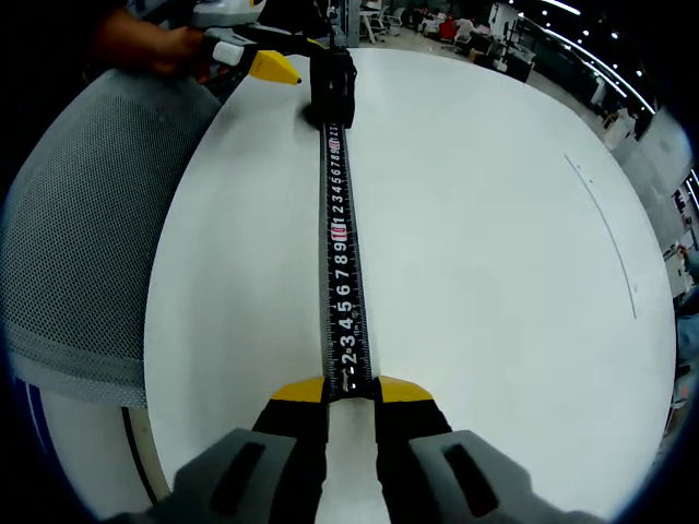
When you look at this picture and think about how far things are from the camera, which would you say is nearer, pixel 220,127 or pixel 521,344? pixel 521,344
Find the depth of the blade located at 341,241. 15.0 centimeters
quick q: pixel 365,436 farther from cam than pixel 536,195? nope
